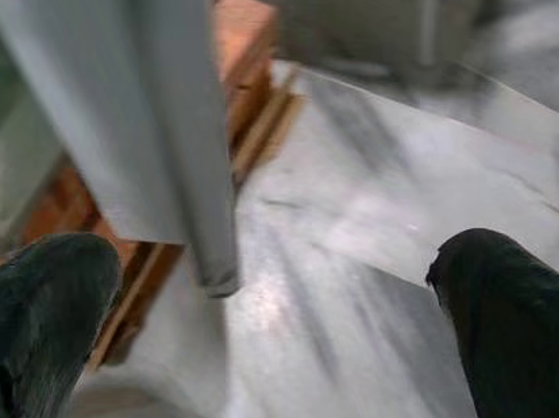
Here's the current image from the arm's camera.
1. In terms of distance to the camera, which is greater: the point at column 289, row 196 or the point at column 137, row 403?
the point at column 289, row 196
2. Is it the case that the point at column 295, row 12 is closer to the camera than the point at column 249, row 344?
no
3. Measure the point at column 295, row 12 to the point at column 513, row 285, straight line. Round it. Spell it out.
one hundred two centimetres
4. Please tell me the depth of the point at column 513, row 285 as seen from the camera. Round it. Spell it out.
eight centimetres
5. How far off is the point at column 249, row 136 from the point at column 289, row 196? Round it. Spell it out.
eleven centimetres
6. Please give distance of the point at column 137, row 403 from the point at column 249, row 344. Round it. Spell it out.
seventeen centimetres
